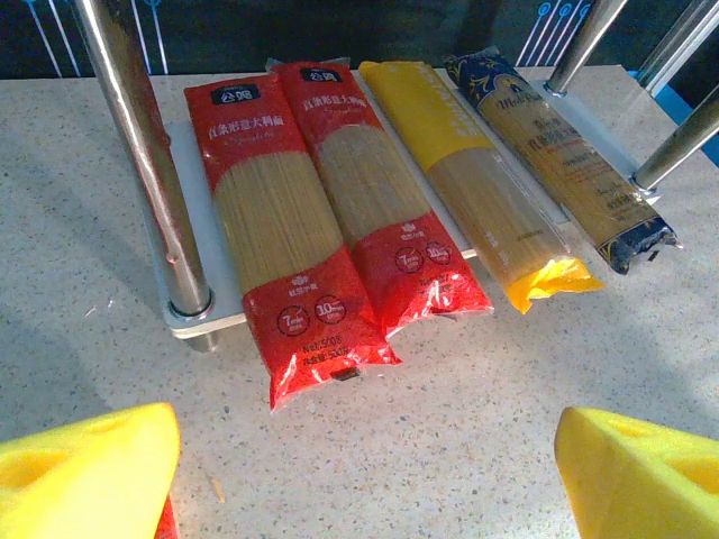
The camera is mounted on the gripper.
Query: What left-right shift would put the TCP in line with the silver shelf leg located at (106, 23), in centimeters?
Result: 7.8 left
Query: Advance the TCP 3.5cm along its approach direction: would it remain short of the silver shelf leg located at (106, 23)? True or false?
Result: True
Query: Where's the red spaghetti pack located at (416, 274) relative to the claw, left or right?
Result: right
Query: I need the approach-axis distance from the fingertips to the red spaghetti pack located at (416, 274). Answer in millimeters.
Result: 200
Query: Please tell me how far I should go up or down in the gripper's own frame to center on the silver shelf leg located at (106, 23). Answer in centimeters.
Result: 7.9 up
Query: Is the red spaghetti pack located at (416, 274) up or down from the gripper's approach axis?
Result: down
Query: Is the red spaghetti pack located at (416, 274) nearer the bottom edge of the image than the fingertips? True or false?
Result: False
